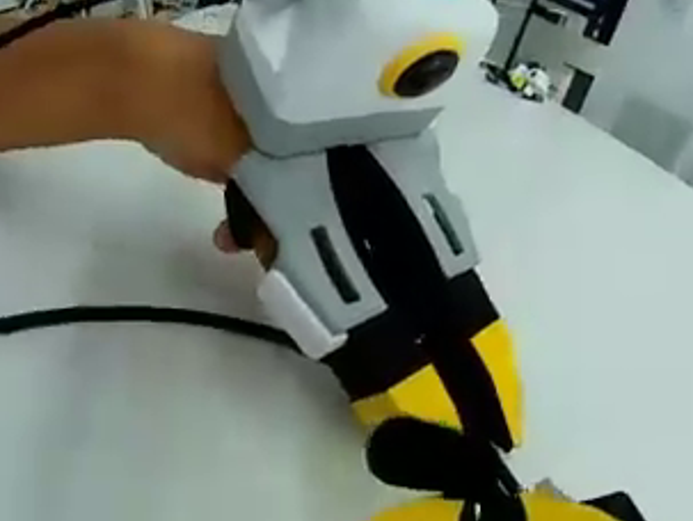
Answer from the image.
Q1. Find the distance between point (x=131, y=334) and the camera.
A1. 18.7 cm.

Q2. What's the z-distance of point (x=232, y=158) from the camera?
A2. Depth: 16.5 cm.

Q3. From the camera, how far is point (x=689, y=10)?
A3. 197.8 cm or so.

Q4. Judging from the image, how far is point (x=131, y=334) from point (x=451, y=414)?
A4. Looks like 13.3 cm.

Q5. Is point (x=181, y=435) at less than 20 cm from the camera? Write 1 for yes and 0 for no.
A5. 1

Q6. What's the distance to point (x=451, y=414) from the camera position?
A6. Somewhere near 15.1 cm.

